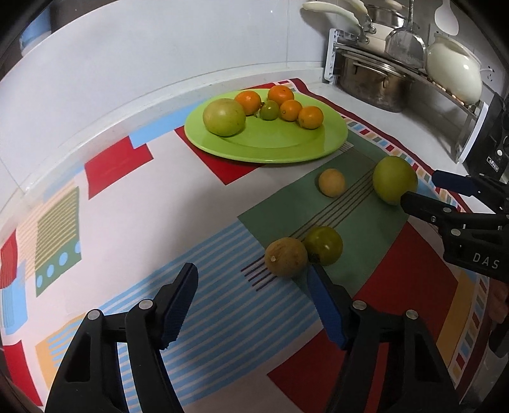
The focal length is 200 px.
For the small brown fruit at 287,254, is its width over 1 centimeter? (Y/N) Y
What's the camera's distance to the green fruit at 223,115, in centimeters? 19.8 centimeters
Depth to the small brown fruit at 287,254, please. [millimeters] 119 millimeters
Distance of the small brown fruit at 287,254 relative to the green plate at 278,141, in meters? 0.153 meters
